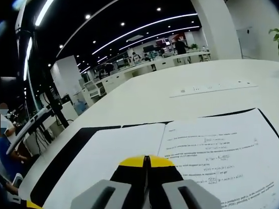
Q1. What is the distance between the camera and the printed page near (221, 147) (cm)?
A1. 9.1 centimeters

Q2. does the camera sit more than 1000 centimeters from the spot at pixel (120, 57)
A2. no

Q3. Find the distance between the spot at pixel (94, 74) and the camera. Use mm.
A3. 5208 millimeters

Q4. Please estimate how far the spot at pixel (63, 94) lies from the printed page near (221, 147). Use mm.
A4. 4999 millimeters

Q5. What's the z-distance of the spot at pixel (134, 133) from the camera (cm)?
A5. 19.0 centimeters

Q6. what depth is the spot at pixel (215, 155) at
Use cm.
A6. 8.6 centimeters

